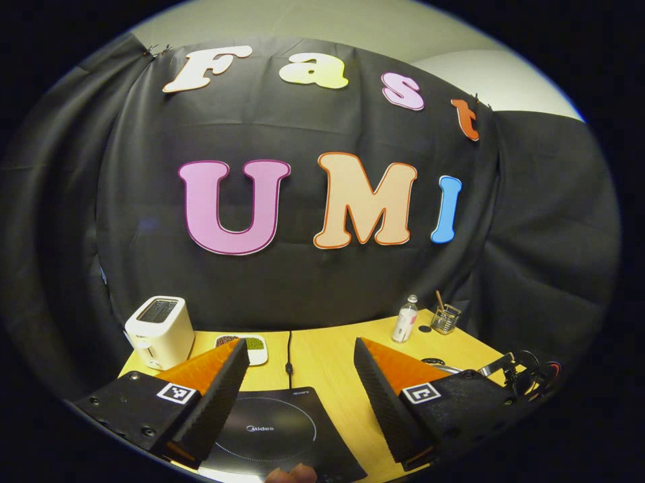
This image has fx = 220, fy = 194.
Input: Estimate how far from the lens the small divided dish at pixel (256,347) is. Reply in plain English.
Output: It's roughly 52.5 cm from the lens.
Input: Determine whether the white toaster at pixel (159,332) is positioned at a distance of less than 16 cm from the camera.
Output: no
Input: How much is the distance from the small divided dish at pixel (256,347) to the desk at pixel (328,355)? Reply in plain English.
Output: 20.8 cm
